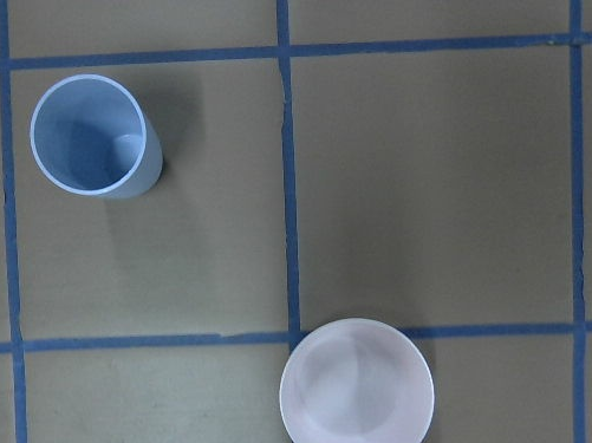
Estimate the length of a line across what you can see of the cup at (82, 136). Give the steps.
Physical size: about 8.6 cm
Edges: (31, 136), (156, 136)
Size in the image = 156 - 31 = 125 px
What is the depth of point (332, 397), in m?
0.460
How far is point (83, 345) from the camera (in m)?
0.466
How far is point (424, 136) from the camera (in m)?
0.456
